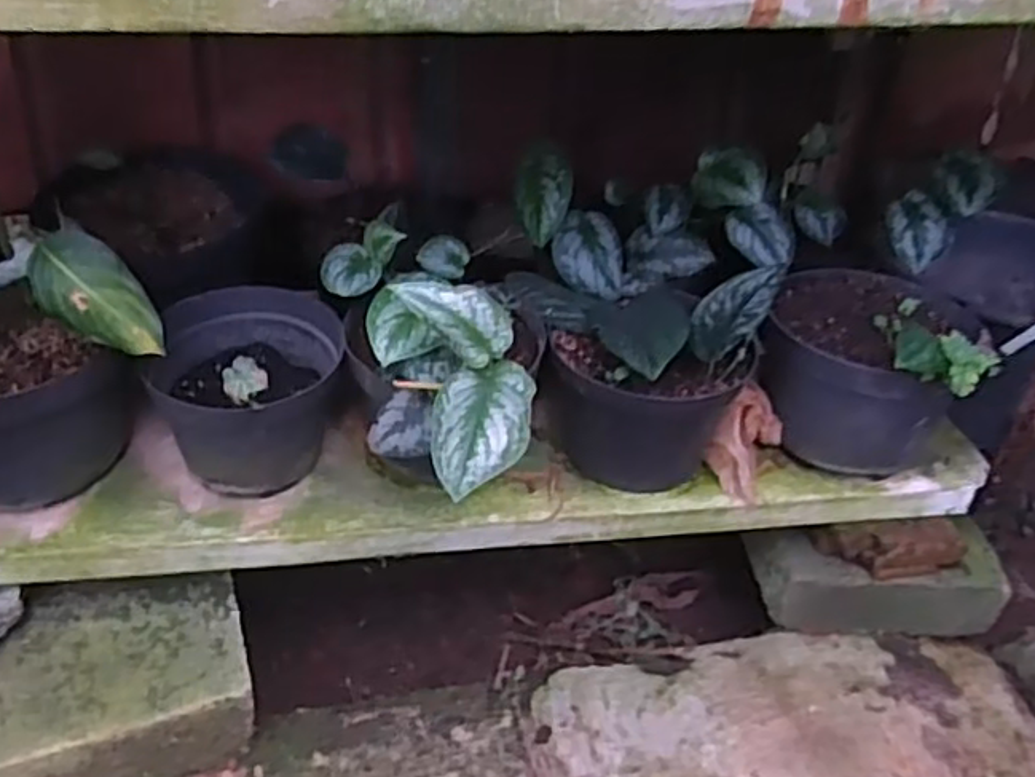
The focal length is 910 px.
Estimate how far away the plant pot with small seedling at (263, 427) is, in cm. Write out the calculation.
Edge pixels: (243, 287), (243, 497)
Physical size ≈ 18.2 cm
Size in pixels = 497 - 287 = 210 px
Depth = focal length × physical size / size in pixels = 910 × 18.2 / 210 = 78.9 cm
